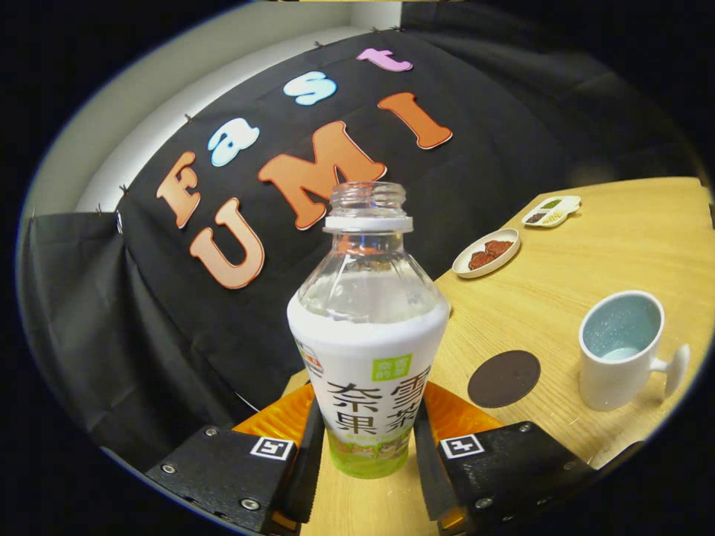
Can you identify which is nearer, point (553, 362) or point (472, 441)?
point (472, 441)

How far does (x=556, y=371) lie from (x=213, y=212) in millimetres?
987

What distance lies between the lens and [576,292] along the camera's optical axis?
25.3 cm

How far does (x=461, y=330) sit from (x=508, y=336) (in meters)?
0.101

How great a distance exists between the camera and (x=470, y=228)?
28.54 inches

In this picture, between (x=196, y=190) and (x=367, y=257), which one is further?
(x=196, y=190)

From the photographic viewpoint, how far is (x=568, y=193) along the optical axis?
0.550 m

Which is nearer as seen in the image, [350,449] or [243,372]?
[350,449]

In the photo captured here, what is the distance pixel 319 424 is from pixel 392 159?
79.3cm

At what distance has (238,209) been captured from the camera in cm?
73.4

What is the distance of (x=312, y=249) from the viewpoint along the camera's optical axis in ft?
2.437

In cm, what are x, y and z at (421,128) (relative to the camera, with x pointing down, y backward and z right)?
(-55.7, -69.2, 21.4)

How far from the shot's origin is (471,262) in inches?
23.60

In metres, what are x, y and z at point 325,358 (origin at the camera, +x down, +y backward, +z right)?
(0.033, -0.073, -0.010)

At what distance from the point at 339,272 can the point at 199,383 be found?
979 millimetres

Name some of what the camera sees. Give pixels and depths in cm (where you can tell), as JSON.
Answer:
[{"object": "round dark brown coaster", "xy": [503, 379], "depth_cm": 22.2}, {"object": "oval white dish", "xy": [486, 252], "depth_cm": 60.0}, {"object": "small white divided tray", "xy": [552, 212], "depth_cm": 50.2}, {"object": "clear plastic bottle", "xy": [367, 335]}, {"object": "wooden table", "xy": [615, 246]}, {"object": "white cup", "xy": [623, 350]}]

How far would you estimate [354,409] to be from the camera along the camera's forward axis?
81 millimetres

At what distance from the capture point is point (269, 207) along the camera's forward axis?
0.730 meters
